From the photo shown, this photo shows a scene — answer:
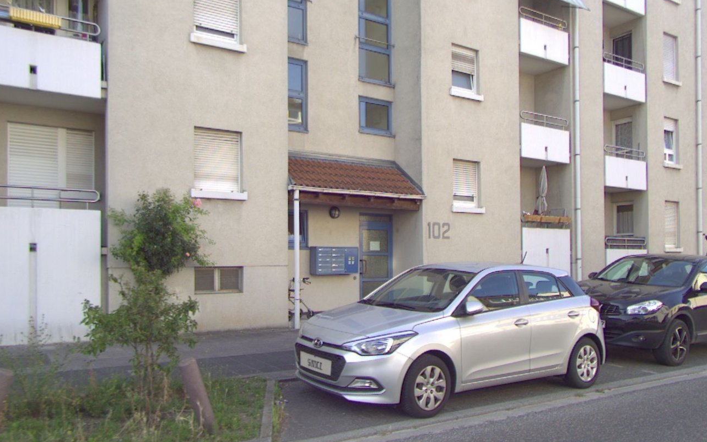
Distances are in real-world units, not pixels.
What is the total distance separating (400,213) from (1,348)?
900 centimetres

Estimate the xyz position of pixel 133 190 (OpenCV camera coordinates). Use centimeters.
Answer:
(-385, -51, 917)

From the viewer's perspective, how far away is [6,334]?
7.84 metres

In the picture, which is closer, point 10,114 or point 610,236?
point 10,114

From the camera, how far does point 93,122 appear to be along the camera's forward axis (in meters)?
9.97

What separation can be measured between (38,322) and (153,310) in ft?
14.2

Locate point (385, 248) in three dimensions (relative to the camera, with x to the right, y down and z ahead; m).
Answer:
(0.78, 0.67, 13.83)

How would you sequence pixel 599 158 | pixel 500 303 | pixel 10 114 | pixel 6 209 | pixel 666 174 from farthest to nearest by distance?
pixel 666 174
pixel 599 158
pixel 10 114
pixel 6 209
pixel 500 303

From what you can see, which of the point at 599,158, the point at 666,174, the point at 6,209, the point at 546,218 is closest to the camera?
the point at 6,209

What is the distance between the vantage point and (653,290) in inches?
335

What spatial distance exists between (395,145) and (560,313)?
7.82 m

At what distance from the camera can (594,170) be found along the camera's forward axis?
57.0 feet

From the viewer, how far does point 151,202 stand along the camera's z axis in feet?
29.9

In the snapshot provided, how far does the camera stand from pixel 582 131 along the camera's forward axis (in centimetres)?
1714

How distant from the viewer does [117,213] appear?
894cm

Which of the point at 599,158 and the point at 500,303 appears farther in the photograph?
the point at 599,158

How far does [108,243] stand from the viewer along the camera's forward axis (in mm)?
8845

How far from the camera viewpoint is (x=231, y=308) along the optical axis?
33.2ft

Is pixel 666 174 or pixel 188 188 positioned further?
pixel 666 174

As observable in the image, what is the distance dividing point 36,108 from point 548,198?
13.9 metres

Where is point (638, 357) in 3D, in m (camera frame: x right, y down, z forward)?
(4.26, 2.00, 8.57)

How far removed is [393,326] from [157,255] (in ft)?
17.0

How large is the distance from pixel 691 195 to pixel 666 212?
158 cm
